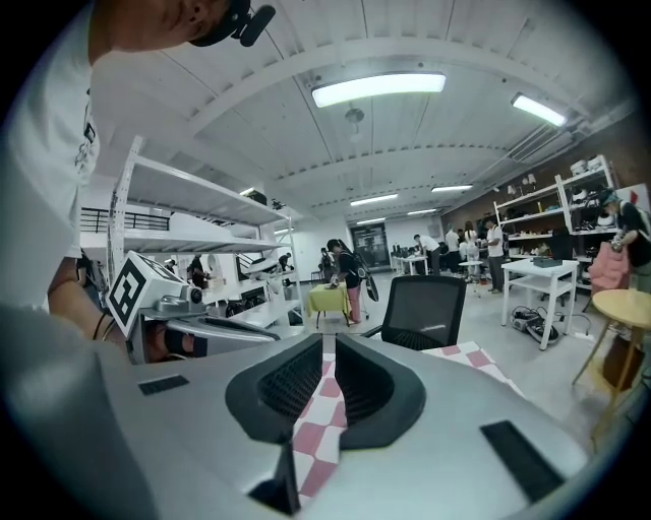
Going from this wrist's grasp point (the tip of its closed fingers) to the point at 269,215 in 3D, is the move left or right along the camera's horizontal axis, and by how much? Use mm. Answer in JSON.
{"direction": "left", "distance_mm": 755}

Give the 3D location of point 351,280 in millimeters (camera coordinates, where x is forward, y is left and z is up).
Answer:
(2260, -374, -326)

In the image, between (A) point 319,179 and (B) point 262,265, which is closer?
(B) point 262,265

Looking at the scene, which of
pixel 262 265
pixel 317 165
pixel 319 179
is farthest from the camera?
pixel 319 179

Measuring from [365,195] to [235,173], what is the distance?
3507 mm

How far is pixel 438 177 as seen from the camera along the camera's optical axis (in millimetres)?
3255

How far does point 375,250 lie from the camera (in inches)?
190.66

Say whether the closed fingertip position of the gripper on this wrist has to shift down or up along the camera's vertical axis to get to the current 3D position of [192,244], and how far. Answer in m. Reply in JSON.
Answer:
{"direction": "up", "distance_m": 0.165}

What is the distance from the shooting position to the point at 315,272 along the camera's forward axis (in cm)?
498.4

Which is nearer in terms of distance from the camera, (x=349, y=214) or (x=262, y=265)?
(x=262, y=265)

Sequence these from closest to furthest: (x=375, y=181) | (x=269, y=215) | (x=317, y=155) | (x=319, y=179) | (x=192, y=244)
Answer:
(x=192, y=244)
(x=269, y=215)
(x=317, y=155)
(x=319, y=179)
(x=375, y=181)

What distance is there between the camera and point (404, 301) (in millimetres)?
879

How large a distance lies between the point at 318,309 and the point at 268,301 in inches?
32.98

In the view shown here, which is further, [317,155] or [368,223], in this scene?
[368,223]

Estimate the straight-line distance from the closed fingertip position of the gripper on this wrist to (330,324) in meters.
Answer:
2.801

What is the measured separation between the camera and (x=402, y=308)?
0.876 m

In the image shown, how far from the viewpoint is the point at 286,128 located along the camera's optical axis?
5.266 feet

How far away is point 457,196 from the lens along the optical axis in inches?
163.07

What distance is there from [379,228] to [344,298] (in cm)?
330.3

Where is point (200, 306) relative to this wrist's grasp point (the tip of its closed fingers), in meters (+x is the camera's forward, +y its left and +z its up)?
(0.061, 0.161, -0.010)

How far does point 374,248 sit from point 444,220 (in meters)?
2.919

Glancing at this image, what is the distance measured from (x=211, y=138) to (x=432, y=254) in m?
5.537

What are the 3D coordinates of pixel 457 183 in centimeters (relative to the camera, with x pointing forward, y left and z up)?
(359.2, -402.0, 233.6)

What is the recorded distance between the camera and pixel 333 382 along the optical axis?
1.371 ft

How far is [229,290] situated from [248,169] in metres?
2.095

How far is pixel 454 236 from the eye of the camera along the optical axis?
153.88 inches

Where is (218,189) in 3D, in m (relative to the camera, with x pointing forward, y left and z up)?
(1.018, 0.864, 0.558)
